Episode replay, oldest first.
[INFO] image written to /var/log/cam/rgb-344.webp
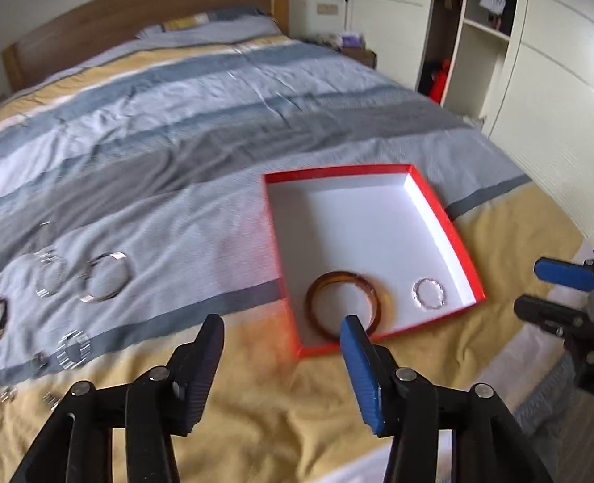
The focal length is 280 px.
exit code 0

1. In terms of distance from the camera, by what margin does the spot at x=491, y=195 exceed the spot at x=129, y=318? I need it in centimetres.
Estimated 14.5 cm.
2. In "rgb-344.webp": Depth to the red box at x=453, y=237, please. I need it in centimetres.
I'd say 28.6 cm.
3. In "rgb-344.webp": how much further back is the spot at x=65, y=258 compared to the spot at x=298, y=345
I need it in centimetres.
Roughly 6.3 cm farther from the camera.
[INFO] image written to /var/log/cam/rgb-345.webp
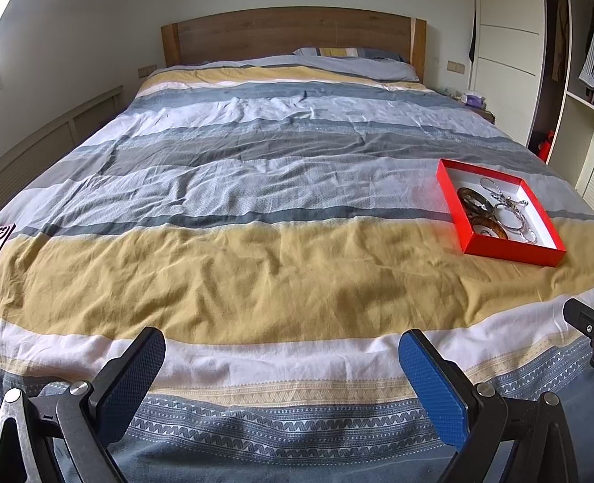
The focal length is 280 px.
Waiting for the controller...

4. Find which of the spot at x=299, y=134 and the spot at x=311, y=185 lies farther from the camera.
The spot at x=299, y=134 is further.
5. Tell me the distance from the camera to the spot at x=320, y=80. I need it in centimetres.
Somewhere near 123.4 cm.
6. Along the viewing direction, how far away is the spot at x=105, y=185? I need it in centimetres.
Depth: 45.4 cm.
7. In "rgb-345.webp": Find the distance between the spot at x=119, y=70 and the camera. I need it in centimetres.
About 152.4 cm.
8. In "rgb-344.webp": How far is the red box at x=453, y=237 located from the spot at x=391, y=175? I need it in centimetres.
Roughly 12.3 cm.
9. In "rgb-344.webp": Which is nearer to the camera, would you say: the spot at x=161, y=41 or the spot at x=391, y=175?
The spot at x=391, y=175, by the look of it.
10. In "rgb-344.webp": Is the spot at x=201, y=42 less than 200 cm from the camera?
Yes.
